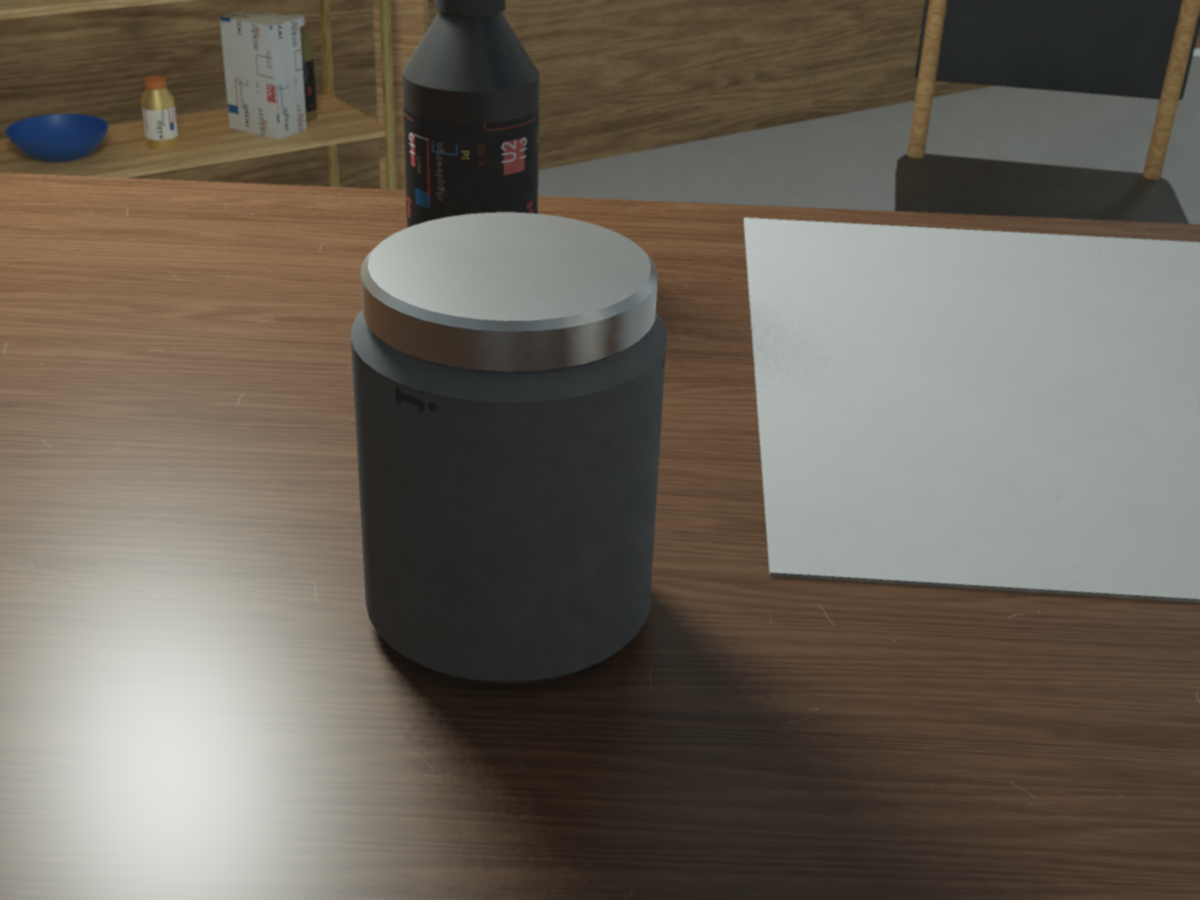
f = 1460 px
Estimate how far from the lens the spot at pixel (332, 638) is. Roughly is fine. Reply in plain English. The spot at pixel (332, 638) has a depth from the camera of 43 cm.
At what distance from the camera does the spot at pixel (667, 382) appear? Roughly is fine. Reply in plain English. From the viewpoint of this photo, the spot at pixel (667, 382) is 59 cm away.
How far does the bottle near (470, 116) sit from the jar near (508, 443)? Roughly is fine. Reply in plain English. The jar near (508, 443) and the bottle near (470, 116) are 28 cm apart.
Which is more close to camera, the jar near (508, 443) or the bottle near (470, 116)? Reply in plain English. When the jar near (508, 443) and the bottle near (470, 116) are compared by distance to the camera, the closer is the jar.
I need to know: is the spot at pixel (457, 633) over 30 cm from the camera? Yes.
